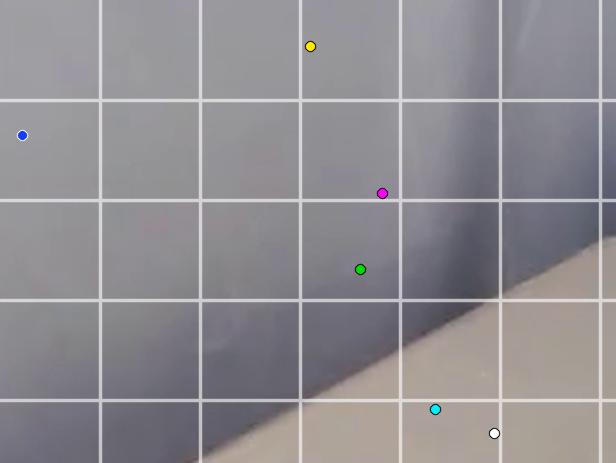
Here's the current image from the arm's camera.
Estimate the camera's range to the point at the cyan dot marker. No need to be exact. 82 centimeters.
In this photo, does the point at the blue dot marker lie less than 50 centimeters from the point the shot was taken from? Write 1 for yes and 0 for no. 0
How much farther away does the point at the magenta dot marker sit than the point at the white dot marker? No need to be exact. 22 centimeters.
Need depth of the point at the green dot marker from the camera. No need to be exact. 100 centimeters.
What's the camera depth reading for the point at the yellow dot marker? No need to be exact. 92 centimeters.
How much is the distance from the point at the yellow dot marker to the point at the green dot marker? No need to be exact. 20 centimeters.
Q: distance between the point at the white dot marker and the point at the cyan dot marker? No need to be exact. 5 centimeters.
